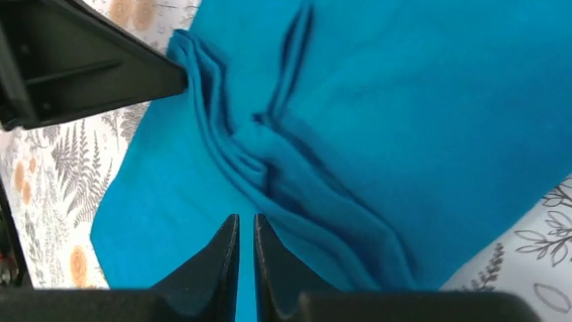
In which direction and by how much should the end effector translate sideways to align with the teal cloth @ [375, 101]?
5.1 centimeters to the right
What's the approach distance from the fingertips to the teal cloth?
4.1 centimeters
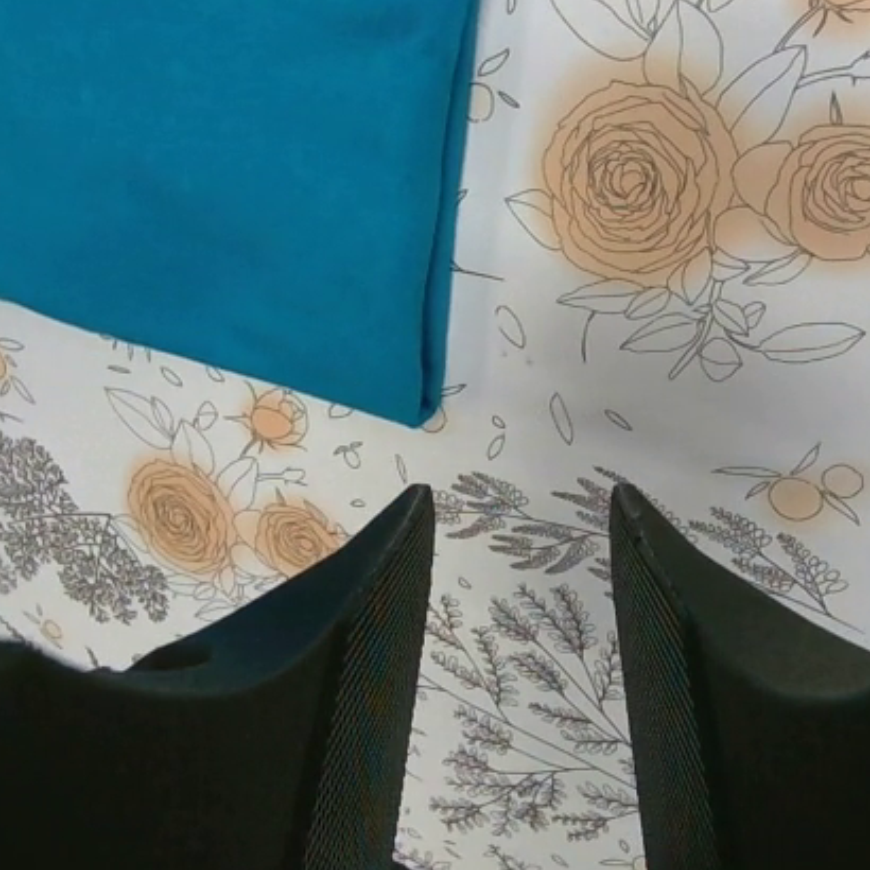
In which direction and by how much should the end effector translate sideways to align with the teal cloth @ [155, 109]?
8.5 centimeters to the left
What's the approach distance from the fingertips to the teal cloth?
9.1 centimeters
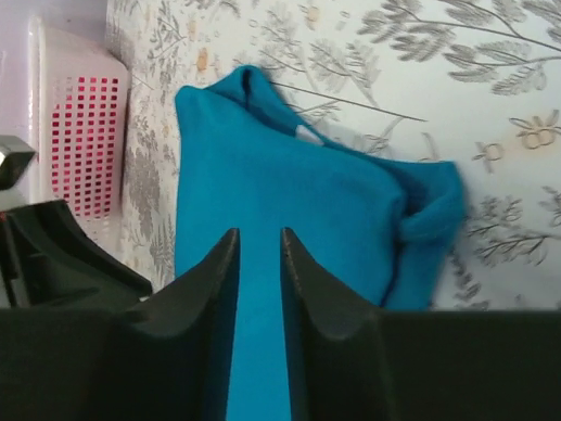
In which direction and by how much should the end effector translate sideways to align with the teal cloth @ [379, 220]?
4.7 centimeters to the right
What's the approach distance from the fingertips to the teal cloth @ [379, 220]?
1.4 centimeters
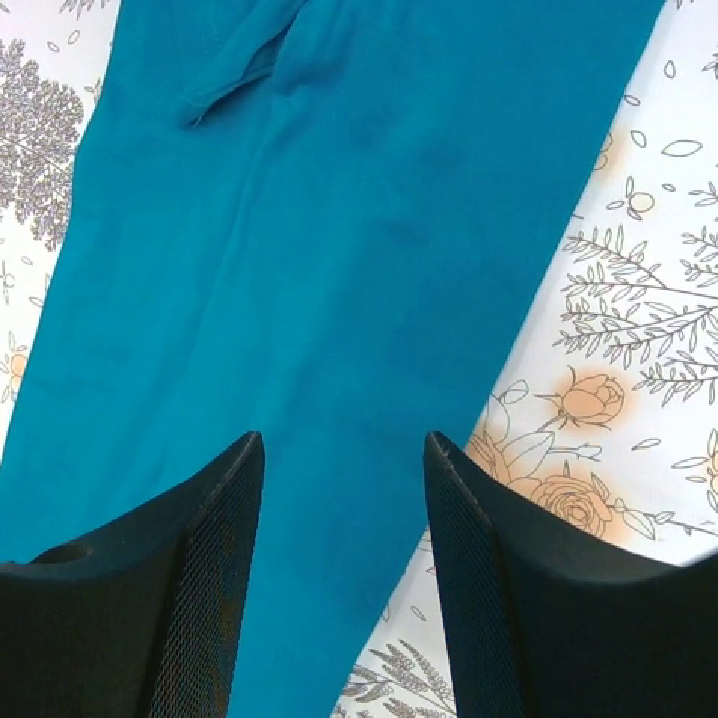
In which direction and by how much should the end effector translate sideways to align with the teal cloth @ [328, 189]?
0.6 centimeters to the left
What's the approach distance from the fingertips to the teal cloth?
10.8 centimeters
